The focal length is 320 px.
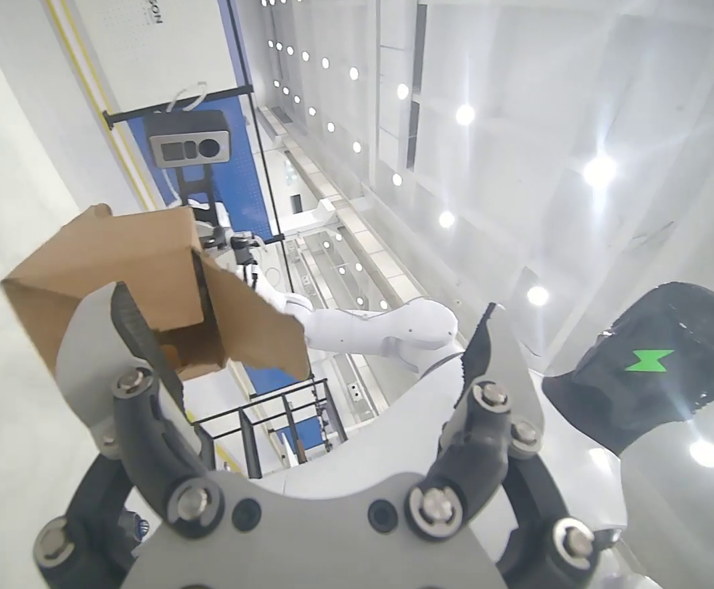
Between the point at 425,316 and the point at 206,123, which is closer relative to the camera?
the point at 206,123

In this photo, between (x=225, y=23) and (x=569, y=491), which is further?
(x=225, y=23)

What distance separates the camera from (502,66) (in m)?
3.81

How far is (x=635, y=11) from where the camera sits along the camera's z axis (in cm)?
270.2

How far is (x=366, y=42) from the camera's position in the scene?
523.6 cm

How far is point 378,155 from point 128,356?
654.9cm

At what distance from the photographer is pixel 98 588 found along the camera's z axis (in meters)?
0.05

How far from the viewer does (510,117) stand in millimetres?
3969

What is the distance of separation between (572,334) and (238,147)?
444.6 centimetres

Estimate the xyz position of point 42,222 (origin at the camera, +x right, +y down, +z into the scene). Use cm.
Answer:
(-41.1, -9.5, 35.7)

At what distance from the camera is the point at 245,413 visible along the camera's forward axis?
271.4 cm

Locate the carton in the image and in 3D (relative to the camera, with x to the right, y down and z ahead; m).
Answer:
[109, 258], at (-0.114, -0.017, 0.132)

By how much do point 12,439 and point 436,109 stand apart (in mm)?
5511

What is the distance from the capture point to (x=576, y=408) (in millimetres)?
504

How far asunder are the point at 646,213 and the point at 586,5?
81.51 inches

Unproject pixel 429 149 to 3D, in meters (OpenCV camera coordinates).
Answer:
(1.131, -2.281, 5.105)

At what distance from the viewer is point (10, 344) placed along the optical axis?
0.862 feet

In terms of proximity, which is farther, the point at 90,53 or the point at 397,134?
the point at 397,134
